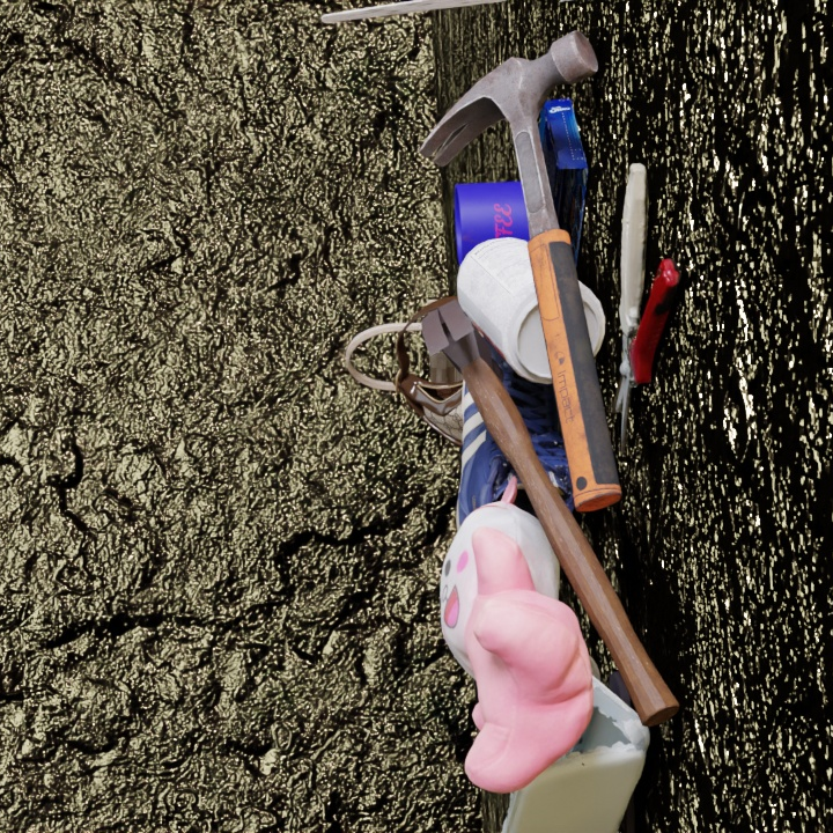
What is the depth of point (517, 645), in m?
0.653
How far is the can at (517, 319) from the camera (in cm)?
79.8
